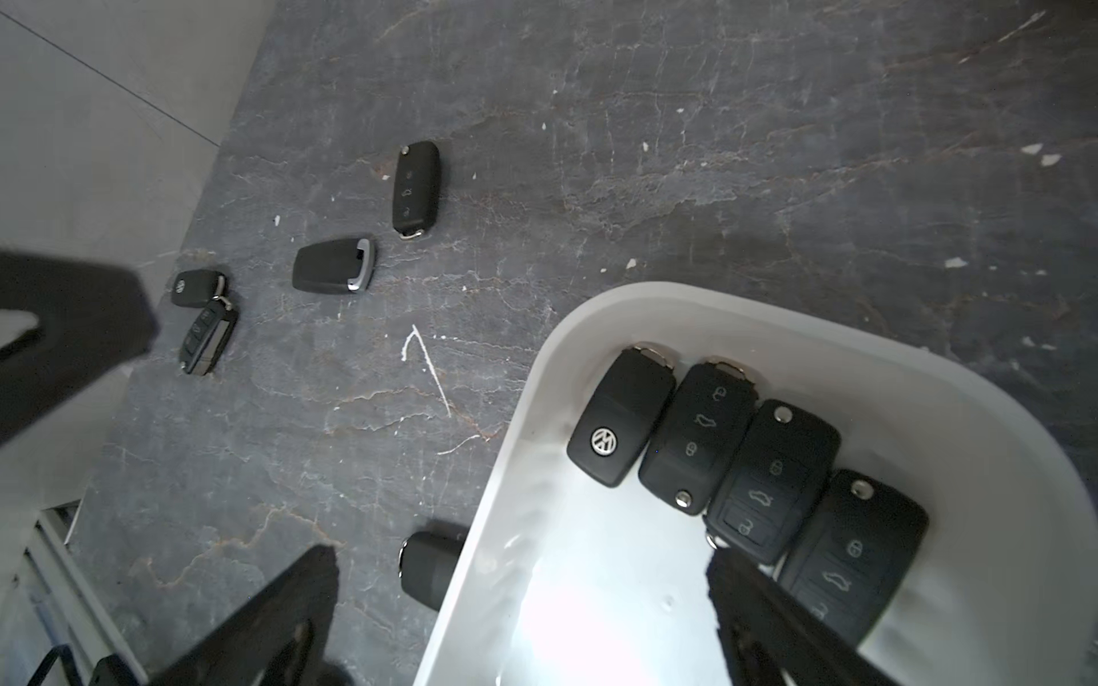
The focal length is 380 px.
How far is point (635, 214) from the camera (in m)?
0.23
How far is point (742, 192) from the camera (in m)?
0.20
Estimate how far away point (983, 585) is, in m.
0.14
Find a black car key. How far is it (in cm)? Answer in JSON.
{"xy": [623, 410], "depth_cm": 19.0}
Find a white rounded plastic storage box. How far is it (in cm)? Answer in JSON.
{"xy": [577, 601], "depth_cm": 19.5}
